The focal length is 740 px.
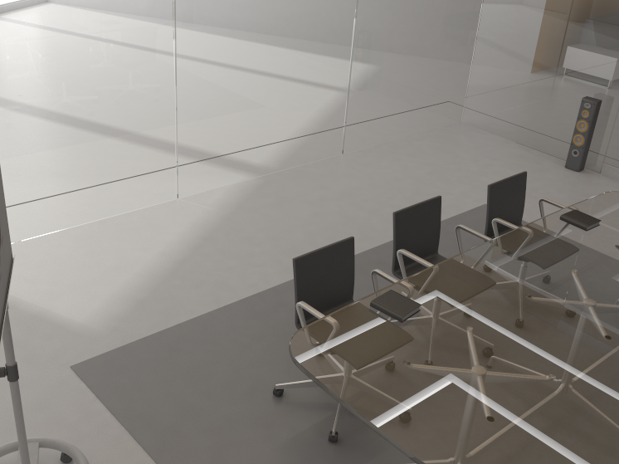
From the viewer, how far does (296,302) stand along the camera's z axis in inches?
147

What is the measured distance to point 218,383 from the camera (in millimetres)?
3995

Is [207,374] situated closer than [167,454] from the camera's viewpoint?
No

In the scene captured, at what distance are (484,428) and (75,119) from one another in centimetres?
364

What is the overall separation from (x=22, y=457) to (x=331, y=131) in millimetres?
4521

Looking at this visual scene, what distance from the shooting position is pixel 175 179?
19.5 ft

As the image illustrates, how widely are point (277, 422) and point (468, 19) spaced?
535cm

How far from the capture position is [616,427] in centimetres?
283

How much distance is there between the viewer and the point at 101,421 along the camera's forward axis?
3.68 meters

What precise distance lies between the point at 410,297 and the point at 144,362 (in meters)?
1.57

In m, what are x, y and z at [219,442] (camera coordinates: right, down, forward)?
(-0.44, 1.03, 3.60)

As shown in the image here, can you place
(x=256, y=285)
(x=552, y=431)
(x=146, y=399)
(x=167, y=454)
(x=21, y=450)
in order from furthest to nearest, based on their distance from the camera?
(x=256, y=285) → (x=146, y=399) → (x=167, y=454) → (x=21, y=450) → (x=552, y=431)

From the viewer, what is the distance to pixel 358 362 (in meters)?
3.07

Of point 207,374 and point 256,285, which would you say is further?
point 256,285

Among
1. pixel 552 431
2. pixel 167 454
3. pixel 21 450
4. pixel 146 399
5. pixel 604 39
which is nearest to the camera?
pixel 552 431

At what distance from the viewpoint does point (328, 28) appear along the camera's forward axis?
252 inches

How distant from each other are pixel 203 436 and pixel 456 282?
1.48 metres

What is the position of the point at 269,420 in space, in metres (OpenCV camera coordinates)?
(-0.21, 0.97, 3.76)

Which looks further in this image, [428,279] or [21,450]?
[428,279]

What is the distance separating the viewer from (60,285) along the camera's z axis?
4748mm

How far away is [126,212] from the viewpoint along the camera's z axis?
226 inches

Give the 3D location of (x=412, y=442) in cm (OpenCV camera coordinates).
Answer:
(38, 77, 267)

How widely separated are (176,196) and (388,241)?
1.77 m
